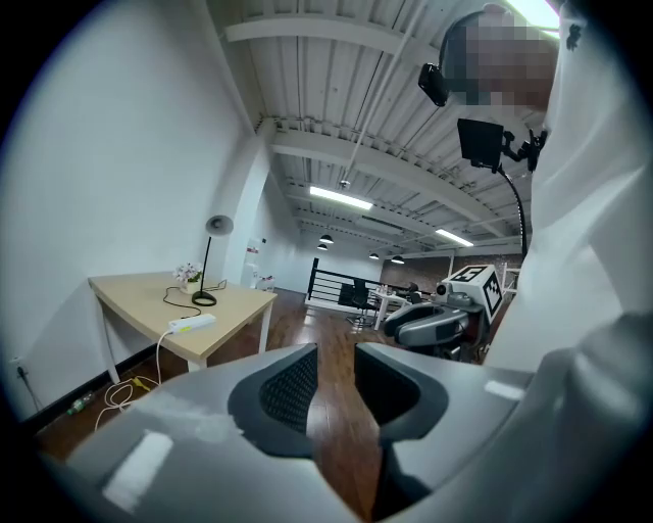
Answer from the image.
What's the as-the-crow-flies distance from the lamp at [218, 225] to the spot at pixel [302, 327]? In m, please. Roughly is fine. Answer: 2.0
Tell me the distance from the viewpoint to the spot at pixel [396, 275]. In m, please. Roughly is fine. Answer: 4.5
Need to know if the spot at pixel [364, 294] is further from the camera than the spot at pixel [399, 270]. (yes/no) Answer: no
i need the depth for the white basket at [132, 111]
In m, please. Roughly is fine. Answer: white basket not found
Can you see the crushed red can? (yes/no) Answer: no
